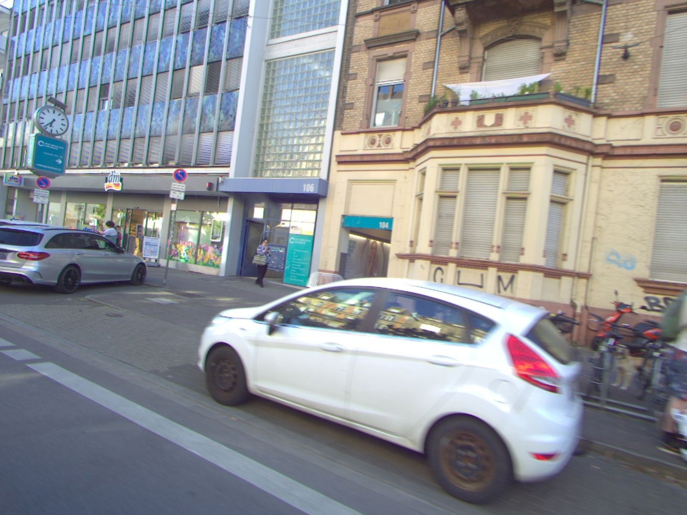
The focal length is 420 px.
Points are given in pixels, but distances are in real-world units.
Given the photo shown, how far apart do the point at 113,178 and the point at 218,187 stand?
7.46m

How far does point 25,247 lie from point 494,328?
395 inches

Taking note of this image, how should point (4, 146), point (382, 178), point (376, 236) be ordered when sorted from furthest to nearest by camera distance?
point (4, 146), point (376, 236), point (382, 178)

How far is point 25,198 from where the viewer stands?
29037 mm

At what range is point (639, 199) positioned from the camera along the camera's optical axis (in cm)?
963

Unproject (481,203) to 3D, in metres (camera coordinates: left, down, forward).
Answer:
(-3.56, -1.33, 10.78)

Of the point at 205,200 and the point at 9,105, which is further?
the point at 9,105

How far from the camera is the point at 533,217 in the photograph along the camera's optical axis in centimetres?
983

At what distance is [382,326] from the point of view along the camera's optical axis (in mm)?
3524

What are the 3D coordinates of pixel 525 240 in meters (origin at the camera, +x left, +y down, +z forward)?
(-4.35, -0.40, 9.93)

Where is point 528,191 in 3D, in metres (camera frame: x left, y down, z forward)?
(-4.49, -1.54, 10.08)

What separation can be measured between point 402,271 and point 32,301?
29.5 ft

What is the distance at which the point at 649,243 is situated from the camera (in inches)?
372

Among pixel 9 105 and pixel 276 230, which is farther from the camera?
pixel 9 105

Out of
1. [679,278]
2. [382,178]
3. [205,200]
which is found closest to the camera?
[679,278]

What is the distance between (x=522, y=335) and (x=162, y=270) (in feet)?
60.8

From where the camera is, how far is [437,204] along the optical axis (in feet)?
37.0

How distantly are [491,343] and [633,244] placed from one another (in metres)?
8.76

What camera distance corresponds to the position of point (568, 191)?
1010 centimetres

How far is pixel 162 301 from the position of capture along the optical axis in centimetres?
1028

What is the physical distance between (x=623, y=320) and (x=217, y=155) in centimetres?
1572

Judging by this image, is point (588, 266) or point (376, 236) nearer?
point (588, 266)

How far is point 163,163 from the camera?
802 inches
